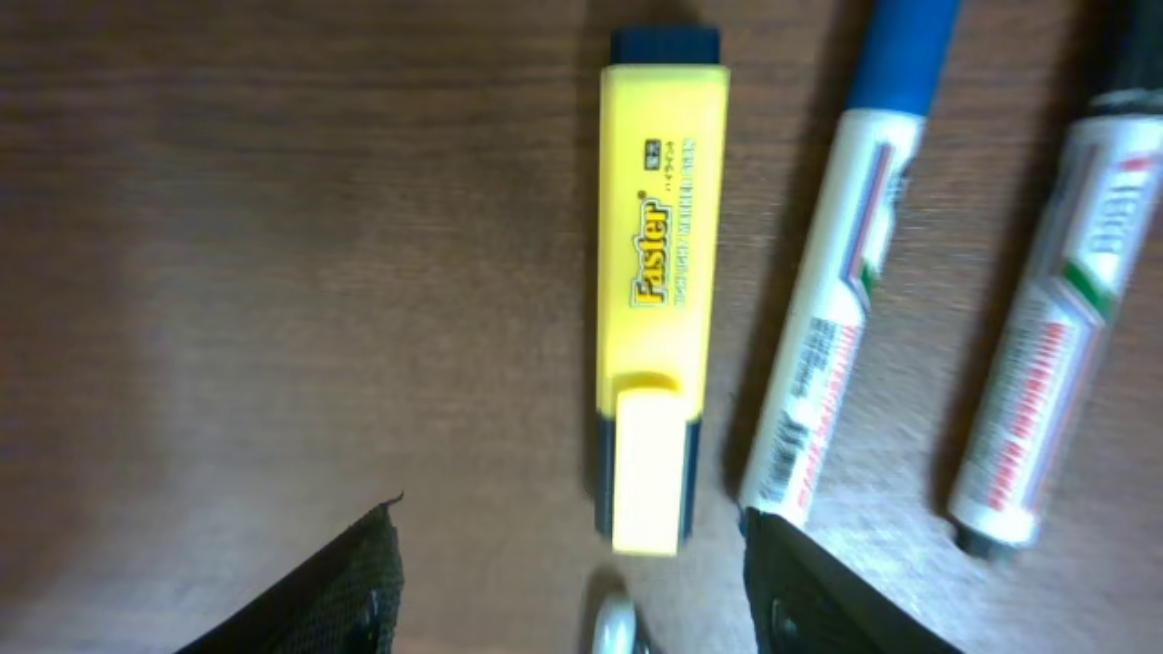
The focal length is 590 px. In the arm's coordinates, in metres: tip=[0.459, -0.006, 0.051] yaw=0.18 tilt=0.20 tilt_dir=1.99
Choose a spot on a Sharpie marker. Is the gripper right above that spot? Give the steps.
Sharpie marker: pixel (898, 73)
Going straight down, the gripper lands at: (586, 428)
Offset right in the image ≈ 0.060 m
Offset up in the image ≈ 0.078 m
Image right, in the arm's axes = (cos(yaw), sin(yaw)) = (cos(0.18), sin(0.18)) = (0.984, 0.179)
Image up, in the arm's axes = (-sin(yaw), cos(yaw)) = (-0.179, 0.984)
Move = offset right × image right + offset up × image up = 0.060 × (0.984, 0.179) + 0.078 × (-0.179, 0.984) = (0.045, 0.087) m
Goal = tip + move = (0.459, -0.006) + (0.045, 0.087) = (0.504, 0.081) m
Length of the move = √(0.045² + 0.087²) = 0.098 m
Lined up (within 0.02 m)? 0.098 ≥ 0.02, so no
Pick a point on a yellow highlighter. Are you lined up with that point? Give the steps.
Yellow highlighter: pixel (664, 79)
Going straight down, the gripper lands at: (586, 428)
Offset right in the image ≈ 0.015 m
Offset up in the image ≈ 0.077 m
Image right, in the arm's axes = (cos(yaw), sin(yaw)) = (cos(0.18), sin(0.18)) = (0.984, 0.179)
Image up, in the arm's axes = (-sin(yaw), cos(yaw)) = (-0.179, 0.984)
Move = offset right × image right + offset up × image up = 0.015 × (0.984, 0.179) + 0.077 × (-0.179, 0.984) = (0.001, 0.078) m
Goal = tip + move = (0.459, -0.006) + (0.001, 0.078) = (0.460, 0.072) m
Length of the move = √(0.001² + 0.078²) = 0.078 m
Lined up (within 0.02 m)? 0.078 ≥ 0.02, so no
